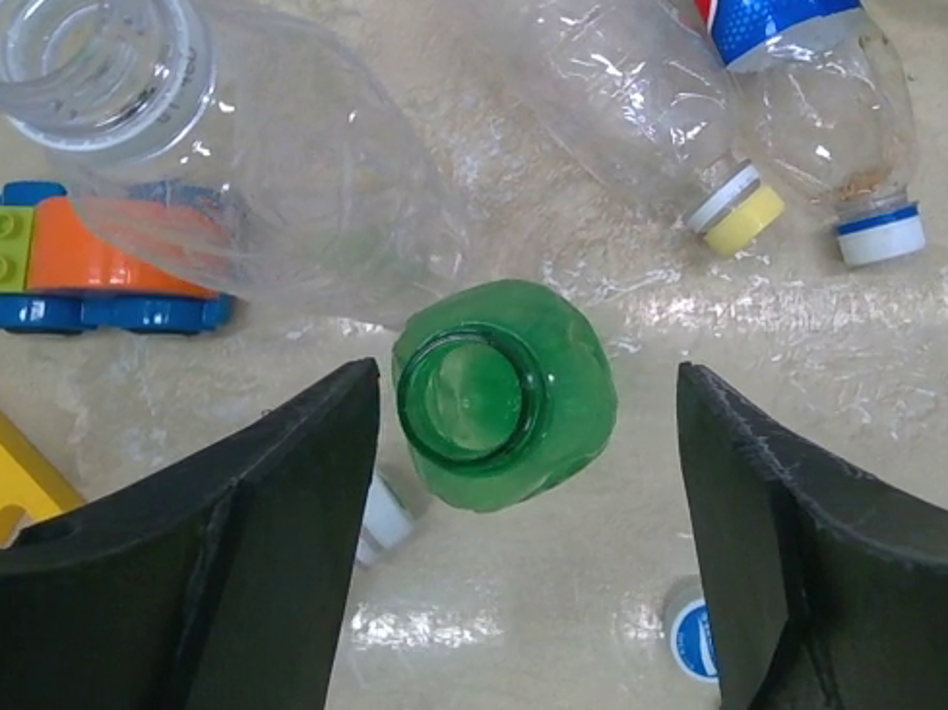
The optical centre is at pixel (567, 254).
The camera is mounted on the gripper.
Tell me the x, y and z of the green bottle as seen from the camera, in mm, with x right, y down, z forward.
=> [-12, 25, 144]
